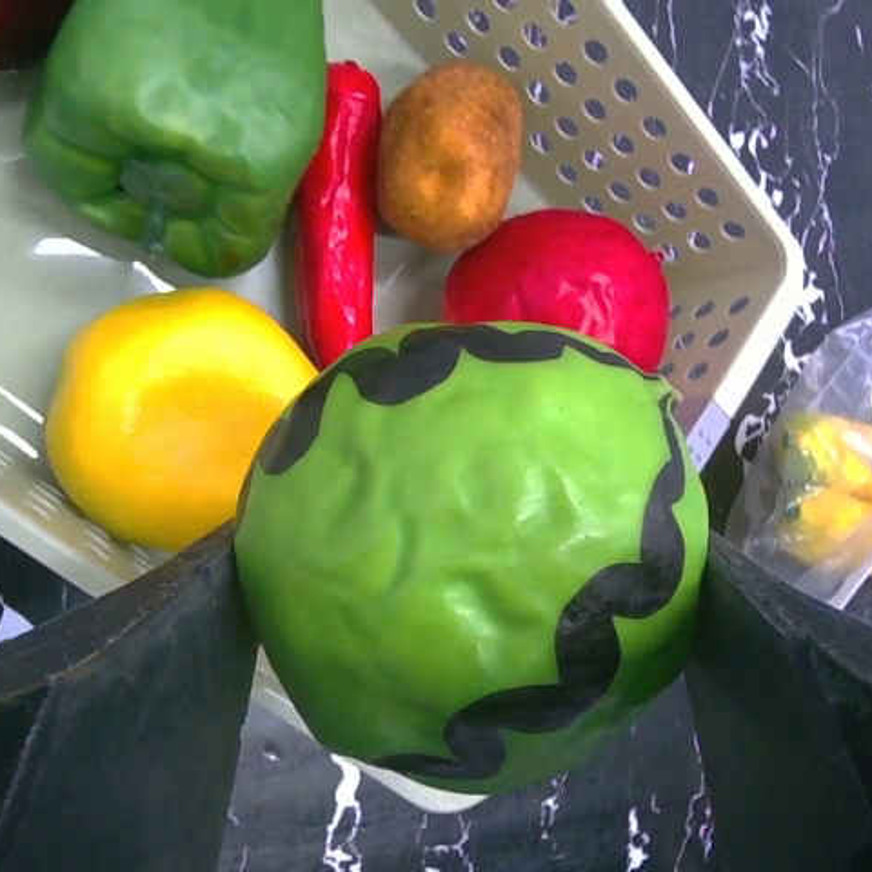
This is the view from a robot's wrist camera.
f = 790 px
With the round green fruit at pixel (473, 513) as the reference, the green pepper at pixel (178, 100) lies to the left in the picture.
For the round green fruit at pixel (473, 513) versus the green pepper in the camera frame, the vertical direction is down.
Against the green pepper, in depth from the camera, the round green fruit at pixel (473, 513) is closer.
